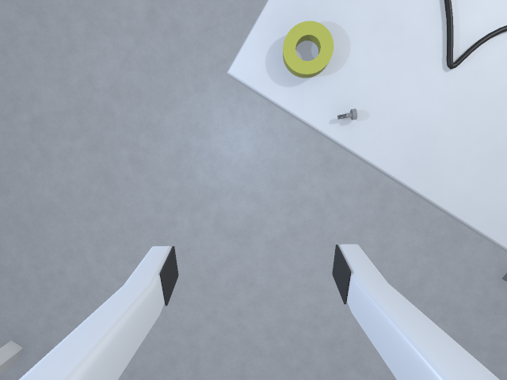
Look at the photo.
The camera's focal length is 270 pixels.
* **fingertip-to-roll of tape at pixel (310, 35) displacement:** Right: 7 centimetres, then up: 12 centimetres, then forward: 31 centimetres.
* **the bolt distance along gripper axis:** 29 centimetres.
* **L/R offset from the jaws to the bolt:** Right: 13 centimetres.
